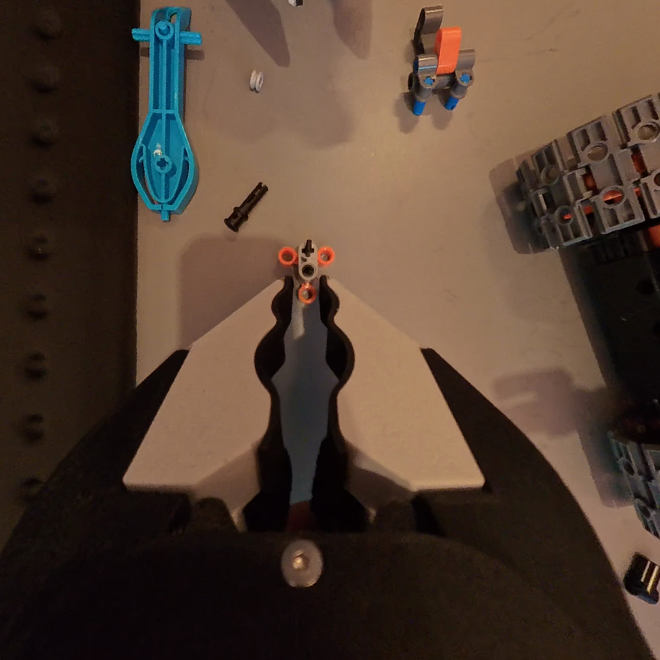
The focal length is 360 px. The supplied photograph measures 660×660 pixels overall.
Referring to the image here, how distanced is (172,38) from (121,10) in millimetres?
26

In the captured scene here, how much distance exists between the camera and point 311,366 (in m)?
0.16

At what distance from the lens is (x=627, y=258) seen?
0.466ft

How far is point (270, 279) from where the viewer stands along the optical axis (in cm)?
15.5

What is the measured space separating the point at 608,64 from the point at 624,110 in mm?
88

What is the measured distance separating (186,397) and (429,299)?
11.7 centimetres

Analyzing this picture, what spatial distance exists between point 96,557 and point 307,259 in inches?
4.34

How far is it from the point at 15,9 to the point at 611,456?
0.31m

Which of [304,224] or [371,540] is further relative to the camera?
[304,224]

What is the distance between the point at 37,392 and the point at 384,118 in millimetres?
182

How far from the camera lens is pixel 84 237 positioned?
128 mm

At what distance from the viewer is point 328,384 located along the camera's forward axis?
0.512 ft

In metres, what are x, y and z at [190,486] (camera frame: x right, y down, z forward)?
(-0.025, 0.027, 0.062)

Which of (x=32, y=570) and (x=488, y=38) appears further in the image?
(x=488, y=38)

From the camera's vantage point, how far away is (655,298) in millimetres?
137

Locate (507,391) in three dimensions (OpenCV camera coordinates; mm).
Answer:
(77, 26, 166)

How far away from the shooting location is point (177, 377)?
0.274 ft

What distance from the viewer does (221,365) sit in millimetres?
88

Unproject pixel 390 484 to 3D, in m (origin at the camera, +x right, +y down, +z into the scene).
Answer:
(0.010, 0.028, 0.068)

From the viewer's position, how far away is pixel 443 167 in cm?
16.6
